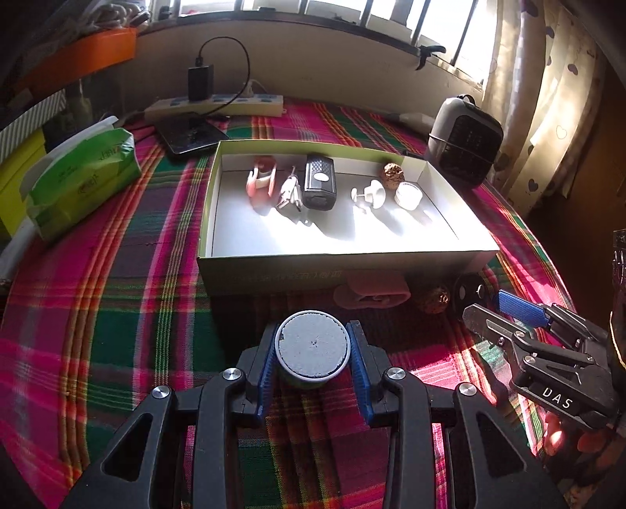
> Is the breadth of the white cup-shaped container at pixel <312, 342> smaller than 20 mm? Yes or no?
no
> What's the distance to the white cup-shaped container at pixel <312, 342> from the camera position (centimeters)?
9.8
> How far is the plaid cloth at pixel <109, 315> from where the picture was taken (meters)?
0.113
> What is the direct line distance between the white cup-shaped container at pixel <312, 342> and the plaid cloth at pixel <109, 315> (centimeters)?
13.3
